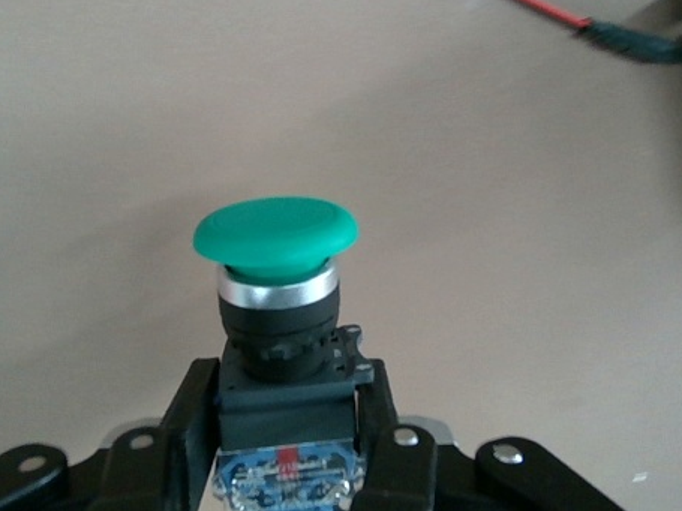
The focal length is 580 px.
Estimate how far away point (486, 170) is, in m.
0.26
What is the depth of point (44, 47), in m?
0.20
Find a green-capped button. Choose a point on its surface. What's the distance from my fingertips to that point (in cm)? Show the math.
Where the fingertips would meet: at (289, 391), depth ≈ 16.4 cm
Green-capped button: at (276, 240), depth ≈ 13.3 cm
Forward = object depth - fingertip depth = 13.3 - 16.4 = -3.1 cm
Right of the fingertips ≈ -0.1 cm
Down from the fingertips ≈ -4.6 cm
Straight-line distance = sqrt(forward^2 + right^2 + down^2) = sqrt((-3.1)^2 + (-0.1)^2 + (-4.6)^2) = 5.5 cm
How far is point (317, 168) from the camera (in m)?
0.24
